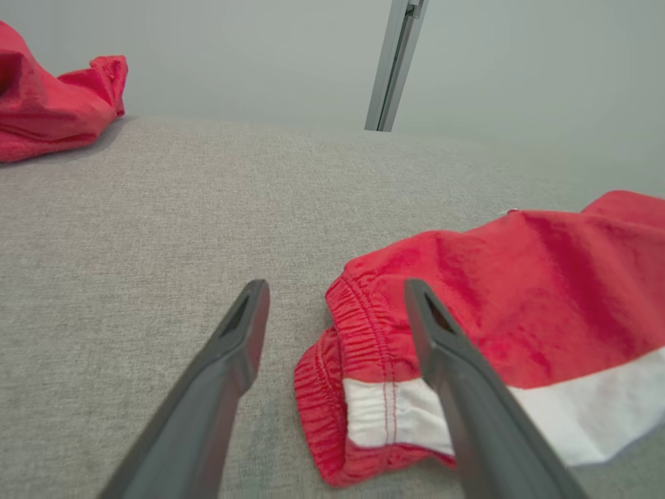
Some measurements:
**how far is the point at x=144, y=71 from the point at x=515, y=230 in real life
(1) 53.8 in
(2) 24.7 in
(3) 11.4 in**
2

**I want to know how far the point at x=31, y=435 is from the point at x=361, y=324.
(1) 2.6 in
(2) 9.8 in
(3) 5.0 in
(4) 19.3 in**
3

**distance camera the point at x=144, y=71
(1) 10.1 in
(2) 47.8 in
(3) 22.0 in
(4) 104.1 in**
3

